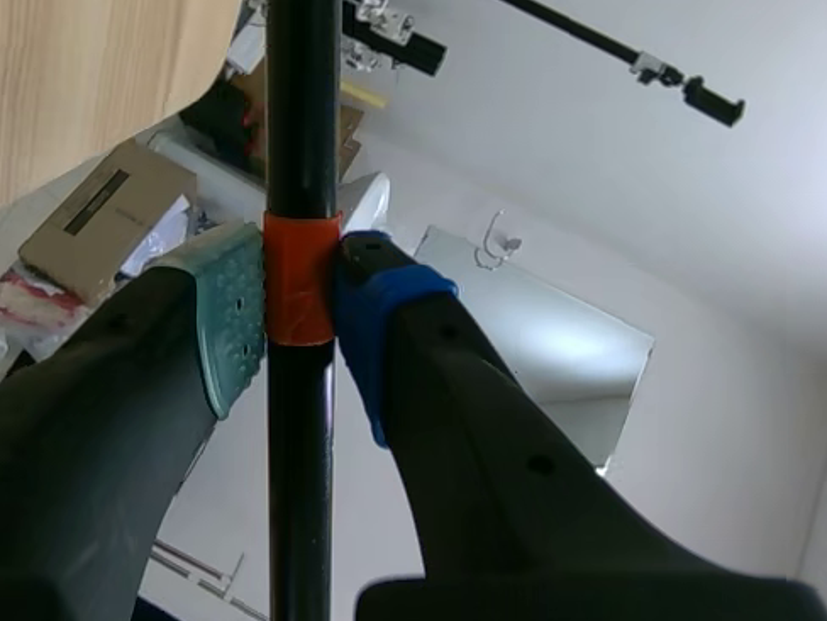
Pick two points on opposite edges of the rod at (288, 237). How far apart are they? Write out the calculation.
Physical span: about 1.2 cm
Opposite edges: (263, 237), (336, 237)
Span in pixels = 336 - 263 = 73 px
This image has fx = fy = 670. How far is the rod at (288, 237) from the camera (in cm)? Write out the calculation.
Depth = focal length * physical span / span in pixels = 670 * 1.2 / 73 = 11.0 cm
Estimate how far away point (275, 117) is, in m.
0.106
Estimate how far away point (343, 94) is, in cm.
230.3
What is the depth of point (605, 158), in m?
1.990
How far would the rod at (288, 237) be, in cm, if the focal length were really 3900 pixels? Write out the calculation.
Depth = focal length * physical span / span in pixels = 3900 * 1.2 / 73 = 64.1 cm
